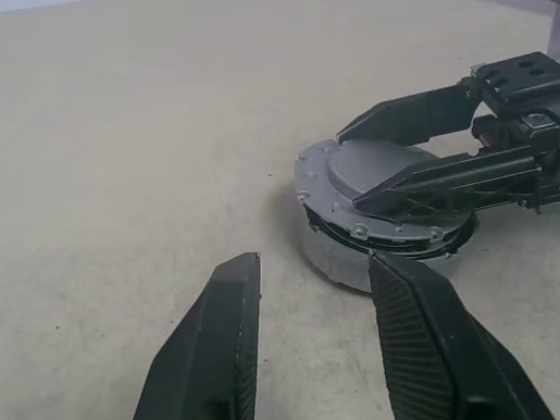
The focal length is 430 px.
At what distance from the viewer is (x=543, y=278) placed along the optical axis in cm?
21.4

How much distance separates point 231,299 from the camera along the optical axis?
0.249 feet

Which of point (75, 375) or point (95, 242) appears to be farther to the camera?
point (95, 242)

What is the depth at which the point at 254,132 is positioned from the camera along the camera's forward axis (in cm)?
31.5

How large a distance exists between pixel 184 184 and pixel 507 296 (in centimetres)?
18.5

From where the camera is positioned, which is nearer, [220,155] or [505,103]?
[505,103]

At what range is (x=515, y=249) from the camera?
0.229m

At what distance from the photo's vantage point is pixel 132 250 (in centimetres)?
21.7

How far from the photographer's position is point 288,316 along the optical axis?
19.6 cm

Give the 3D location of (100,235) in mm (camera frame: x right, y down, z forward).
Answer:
(-95, 14, 224)

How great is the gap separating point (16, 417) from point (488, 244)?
0.232 m

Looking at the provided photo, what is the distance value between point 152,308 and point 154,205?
0.073 m

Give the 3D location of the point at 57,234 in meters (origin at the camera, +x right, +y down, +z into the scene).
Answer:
(-0.119, 0.013, 0.225)

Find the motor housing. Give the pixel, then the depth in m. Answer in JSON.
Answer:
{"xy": [349, 258], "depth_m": 0.190}

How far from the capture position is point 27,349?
174 mm

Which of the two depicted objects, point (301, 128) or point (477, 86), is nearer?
point (477, 86)

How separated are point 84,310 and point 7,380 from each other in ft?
0.130

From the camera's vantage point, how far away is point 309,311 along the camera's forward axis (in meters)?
0.199
